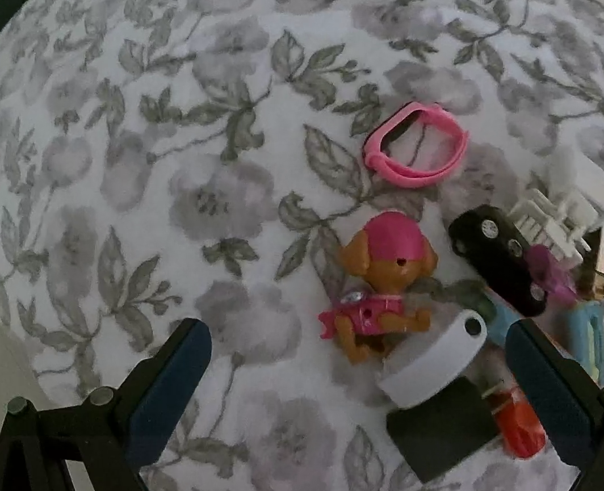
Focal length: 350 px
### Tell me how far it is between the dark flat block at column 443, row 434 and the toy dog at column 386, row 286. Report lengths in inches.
3.2 in

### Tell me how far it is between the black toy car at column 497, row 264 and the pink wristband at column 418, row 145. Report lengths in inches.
3.6 in

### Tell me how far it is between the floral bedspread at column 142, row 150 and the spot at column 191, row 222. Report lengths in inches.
2.8 in

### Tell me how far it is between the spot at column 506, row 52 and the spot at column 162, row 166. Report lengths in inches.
10.8 in

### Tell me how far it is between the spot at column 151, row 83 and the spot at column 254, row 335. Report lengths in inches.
8.0 in

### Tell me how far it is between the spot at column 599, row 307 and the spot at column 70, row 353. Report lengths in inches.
14.1 in

